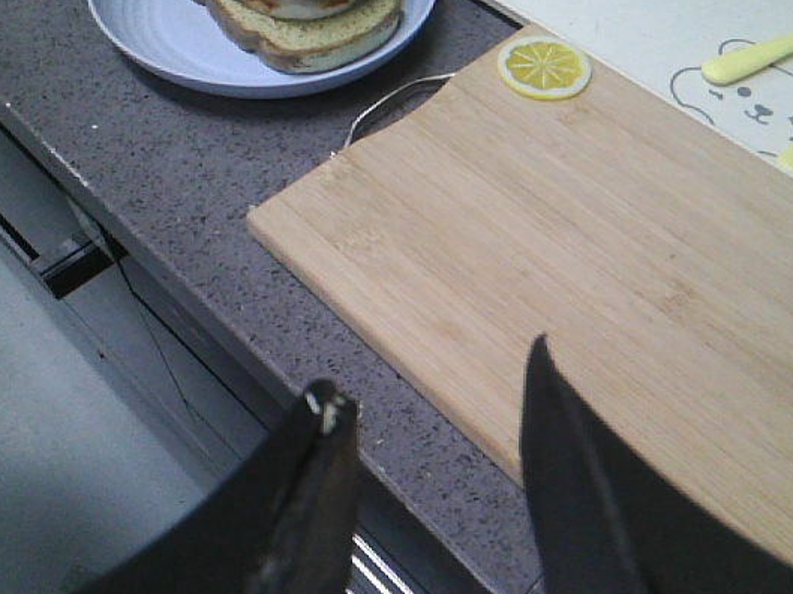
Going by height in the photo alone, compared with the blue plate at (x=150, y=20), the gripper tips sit lower.
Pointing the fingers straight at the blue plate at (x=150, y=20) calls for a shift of 18 cm left and 3 cm up.
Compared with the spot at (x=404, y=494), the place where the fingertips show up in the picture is higher.
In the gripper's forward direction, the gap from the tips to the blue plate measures 40 cm.
